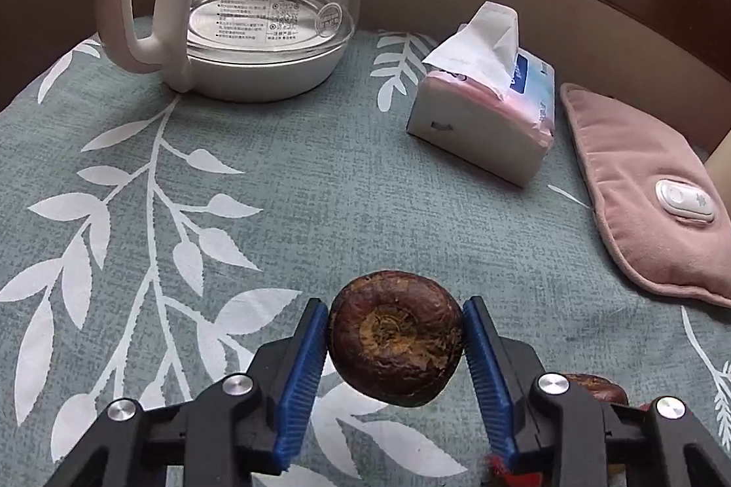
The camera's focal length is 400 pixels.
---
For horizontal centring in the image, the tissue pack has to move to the left.
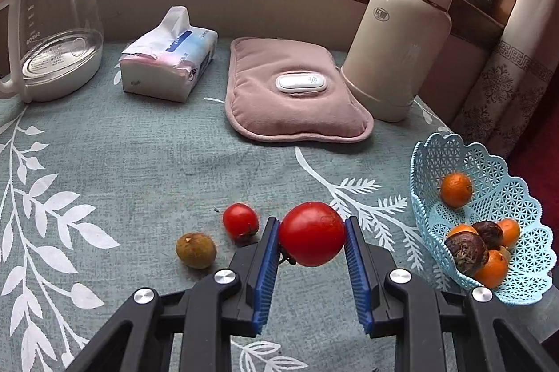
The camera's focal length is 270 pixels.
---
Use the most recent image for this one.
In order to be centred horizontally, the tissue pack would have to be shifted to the right.
